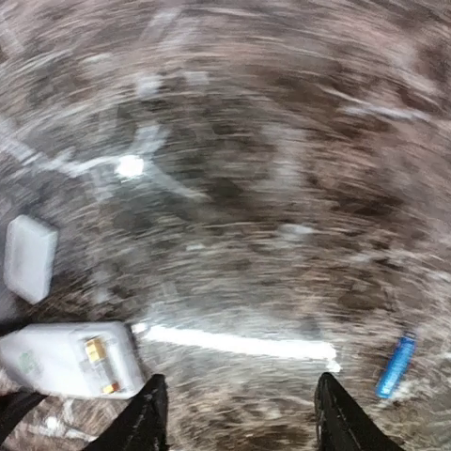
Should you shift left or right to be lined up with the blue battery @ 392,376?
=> right
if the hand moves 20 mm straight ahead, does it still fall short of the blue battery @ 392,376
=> Yes
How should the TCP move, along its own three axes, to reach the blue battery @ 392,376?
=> 91 mm right, 65 mm down and 48 mm forward
